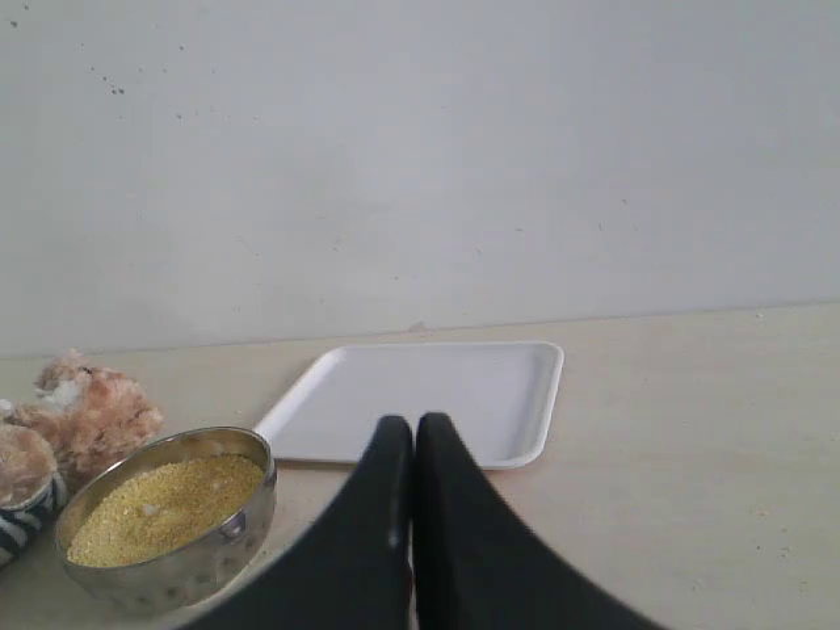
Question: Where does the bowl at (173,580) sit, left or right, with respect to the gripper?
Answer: Pretty sure it's left.

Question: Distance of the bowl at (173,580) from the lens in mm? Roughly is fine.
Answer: Estimated at 377 mm.

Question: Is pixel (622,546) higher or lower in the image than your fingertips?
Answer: Pixel (622,546) is lower in the image.

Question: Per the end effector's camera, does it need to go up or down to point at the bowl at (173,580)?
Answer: That's a move down.

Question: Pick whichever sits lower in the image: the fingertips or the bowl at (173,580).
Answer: In the image, the bowl at (173,580) appears lower than the fingertips.

